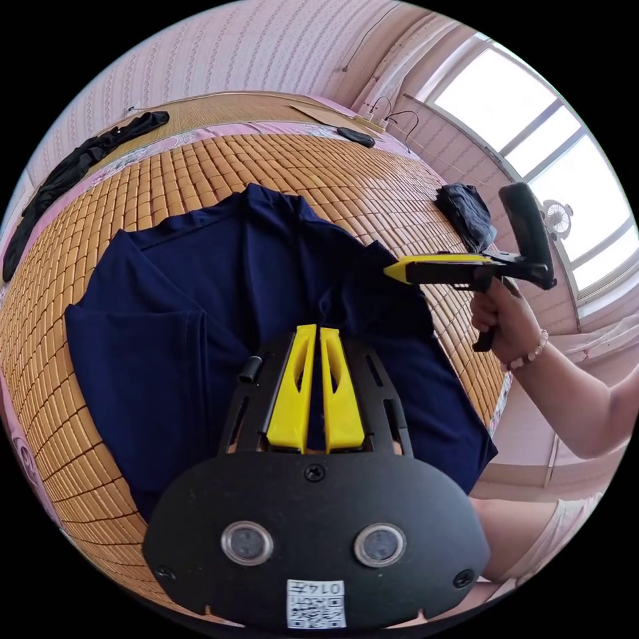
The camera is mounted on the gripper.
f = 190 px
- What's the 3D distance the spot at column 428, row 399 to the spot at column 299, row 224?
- approximately 30 cm
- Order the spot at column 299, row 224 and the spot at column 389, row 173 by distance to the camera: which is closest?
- the spot at column 299, row 224
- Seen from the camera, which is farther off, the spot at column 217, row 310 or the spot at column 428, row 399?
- the spot at column 428, row 399
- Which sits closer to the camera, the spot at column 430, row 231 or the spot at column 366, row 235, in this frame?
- the spot at column 366, row 235
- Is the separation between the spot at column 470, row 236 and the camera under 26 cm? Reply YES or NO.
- NO
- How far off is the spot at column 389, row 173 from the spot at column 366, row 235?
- approximately 38 cm
